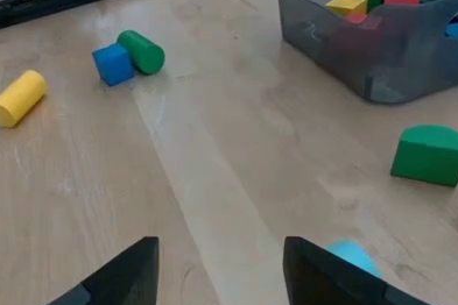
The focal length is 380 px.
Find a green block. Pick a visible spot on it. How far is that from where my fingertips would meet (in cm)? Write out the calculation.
Where the fingertips would meet: at (222, 250), depth ≈ 10.9 cm
Green block: at (432, 155), depth ≈ 22.7 cm
Forward = object depth - fingertip depth = 22.7 - 10.9 = 11.8 cm
Right of the fingertips ≈ 14.0 cm
Down from the fingertips ≈ -3.7 cm
Straight-line distance = √(forward² + right² + down²) = √(11.8² + 14.0² + (-3.7)²) = 18.7 cm
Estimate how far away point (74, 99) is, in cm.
39.2
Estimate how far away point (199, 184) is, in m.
0.275
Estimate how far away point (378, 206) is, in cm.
23.5
